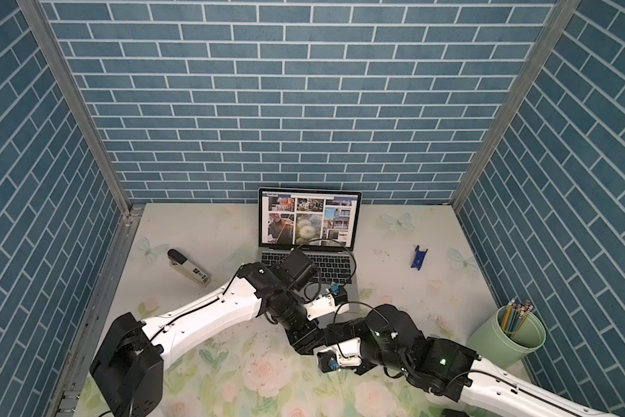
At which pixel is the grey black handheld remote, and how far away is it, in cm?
(177, 260), 102.0 cm
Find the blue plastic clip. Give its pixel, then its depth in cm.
(420, 255), 108.1 cm
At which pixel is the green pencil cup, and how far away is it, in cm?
(491, 343), 78.0 cm
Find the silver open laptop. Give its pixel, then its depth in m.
(323, 223), 1.049 m
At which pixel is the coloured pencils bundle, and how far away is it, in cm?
(516, 312), 78.2 cm
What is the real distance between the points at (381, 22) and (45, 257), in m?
0.977
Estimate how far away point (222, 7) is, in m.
0.787
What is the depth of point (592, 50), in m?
0.732
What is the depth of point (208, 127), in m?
1.027
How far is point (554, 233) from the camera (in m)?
0.833
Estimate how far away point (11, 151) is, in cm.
73.4
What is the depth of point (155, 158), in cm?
111.4
